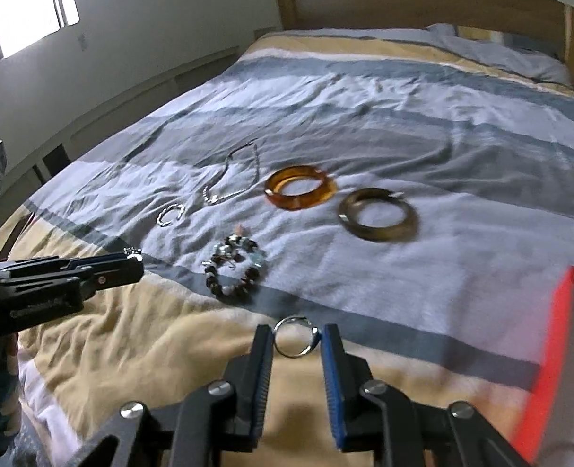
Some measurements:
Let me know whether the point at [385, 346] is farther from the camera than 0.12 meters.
Yes.

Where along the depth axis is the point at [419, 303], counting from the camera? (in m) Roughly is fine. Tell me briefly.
Its depth is about 0.20 meters.

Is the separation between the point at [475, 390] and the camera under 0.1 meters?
No.

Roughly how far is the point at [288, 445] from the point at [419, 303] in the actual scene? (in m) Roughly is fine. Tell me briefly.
It's about 0.14 meters.

